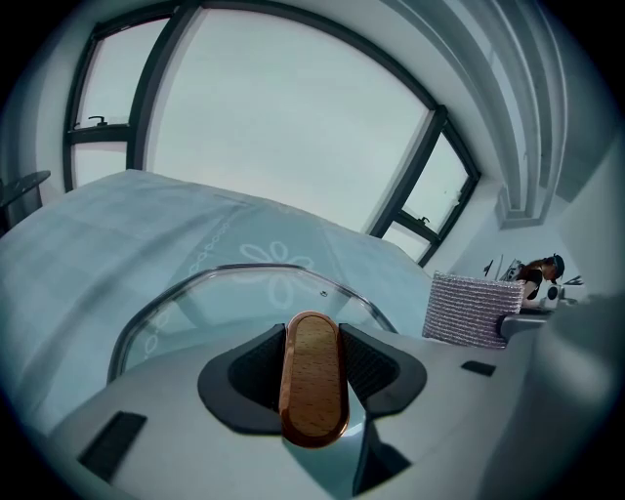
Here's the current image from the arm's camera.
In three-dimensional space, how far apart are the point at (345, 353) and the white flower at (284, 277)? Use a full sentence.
Going straight from the point at (345, 353) to the white flower at (284, 277) covers 0.162 m.

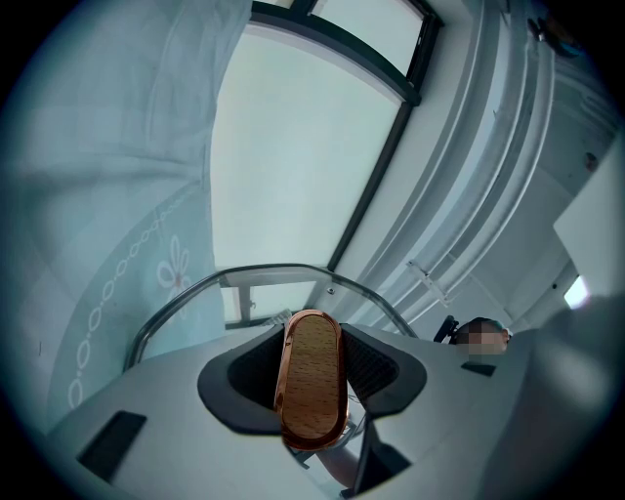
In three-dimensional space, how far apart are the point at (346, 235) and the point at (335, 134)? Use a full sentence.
Going straight from the point at (346, 235) to the point at (335, 134) covers 0.831 m.

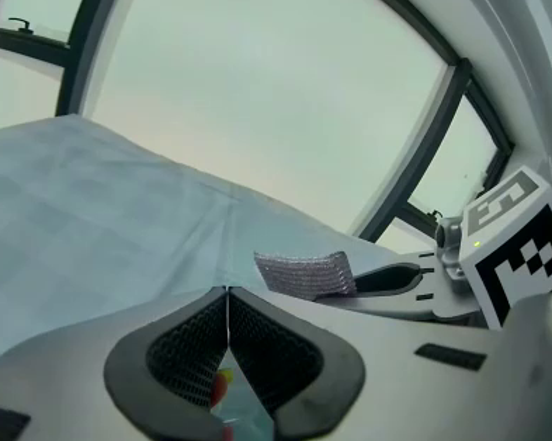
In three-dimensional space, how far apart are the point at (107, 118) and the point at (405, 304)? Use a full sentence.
Going straight from the point at (107, 118) to the point at (405, 304) covers 1.147 m.

